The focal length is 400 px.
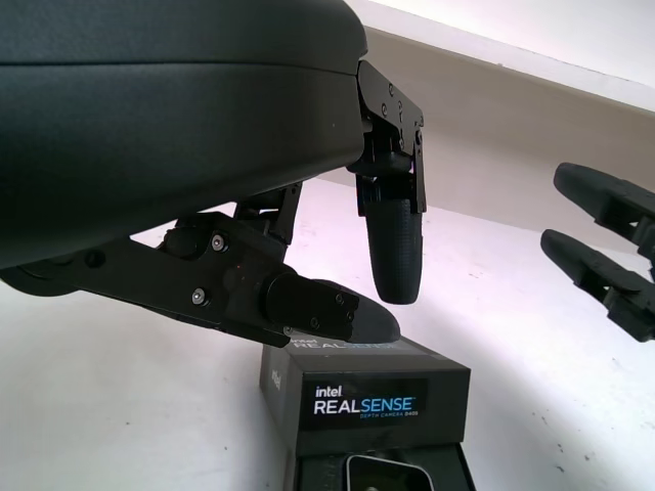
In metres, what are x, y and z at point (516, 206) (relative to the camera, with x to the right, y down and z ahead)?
(0.268, -0.051, 0.565)

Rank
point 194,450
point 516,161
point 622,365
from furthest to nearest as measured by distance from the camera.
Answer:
point 516,161 → point 622,365 → point 194,450

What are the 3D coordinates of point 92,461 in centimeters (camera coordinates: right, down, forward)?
(-11.3, 10.6, 19.2)

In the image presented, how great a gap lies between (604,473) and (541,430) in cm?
4.0

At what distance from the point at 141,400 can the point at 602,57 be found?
1.797 ft

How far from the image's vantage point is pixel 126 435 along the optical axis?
0.207 metres

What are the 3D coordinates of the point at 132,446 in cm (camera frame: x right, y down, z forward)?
(-9.9, 10.4, 20.3)

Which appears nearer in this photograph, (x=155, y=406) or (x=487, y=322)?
(x=155, y=406)

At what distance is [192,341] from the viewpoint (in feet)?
0.887

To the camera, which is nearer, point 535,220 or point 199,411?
point 199,411

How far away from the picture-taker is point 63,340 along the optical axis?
0.810 feet

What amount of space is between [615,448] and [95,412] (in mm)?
339

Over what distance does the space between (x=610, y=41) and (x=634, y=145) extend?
13.1cm

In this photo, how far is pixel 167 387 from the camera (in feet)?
0.778

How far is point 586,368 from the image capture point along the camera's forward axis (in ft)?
1.155

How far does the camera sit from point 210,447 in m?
0.212

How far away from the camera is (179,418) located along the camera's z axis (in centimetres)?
22.2

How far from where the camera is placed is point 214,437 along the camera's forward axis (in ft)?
0.713

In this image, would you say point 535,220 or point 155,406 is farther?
point 535,220

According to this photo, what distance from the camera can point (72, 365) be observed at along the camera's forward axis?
0.768 feet

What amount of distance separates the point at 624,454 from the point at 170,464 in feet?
0.980

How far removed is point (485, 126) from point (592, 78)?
0.396 ft

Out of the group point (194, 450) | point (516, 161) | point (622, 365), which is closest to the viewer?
point (194, 450)
